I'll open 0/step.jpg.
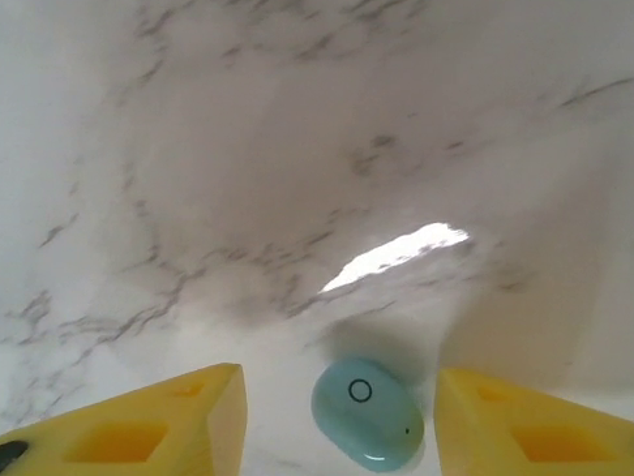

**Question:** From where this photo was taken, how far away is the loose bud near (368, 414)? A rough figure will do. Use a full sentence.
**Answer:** The camera sees the loose bud near (368, 414) at a depth of 9 centimeters.

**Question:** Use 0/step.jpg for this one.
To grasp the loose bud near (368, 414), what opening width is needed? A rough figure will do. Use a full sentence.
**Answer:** To grasp the loose bud near (368, 414), the gripper must open about 2 centimeters.

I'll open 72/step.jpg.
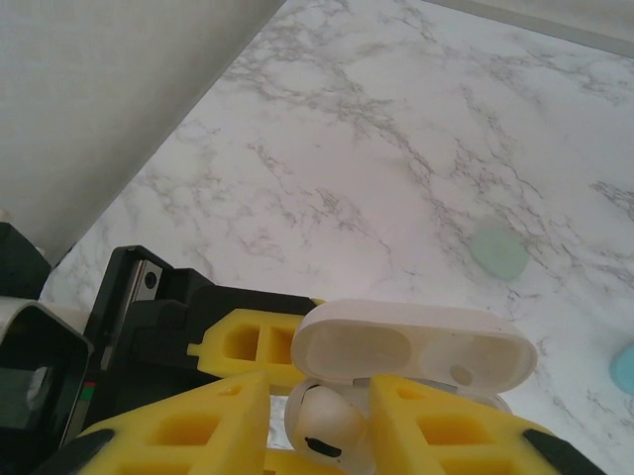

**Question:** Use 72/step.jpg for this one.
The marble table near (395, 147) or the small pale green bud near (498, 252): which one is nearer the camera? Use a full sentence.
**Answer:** Of the marble table near (395, 147) and the small pale green bud near (498, 252), nearest the camera position is the small pale green bud.

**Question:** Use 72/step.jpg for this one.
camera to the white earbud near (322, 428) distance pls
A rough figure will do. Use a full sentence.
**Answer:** Along the camera's viewing axis, the white earbud near (322, 428) is 9 centimeters out.

